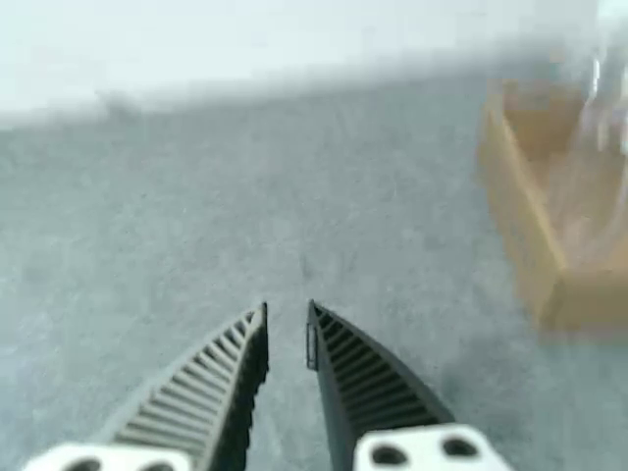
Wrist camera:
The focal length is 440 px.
front-most of the point at (79, 184), the point at (546, 322) = point at (546, 322)
front-most of the point at (216, 35), the point at (195, 172) = point at (195, 172)
the point at (221, 189) distance to camera (cm) = 40
Euclidean distance the point at (79, 184) to the point at (195, 172) (cm) = 11
real distance the point at (216, 35) to the point at (546, 322) (cm) = 46
viewer distance to the point at (379, 210) (cm) = 37
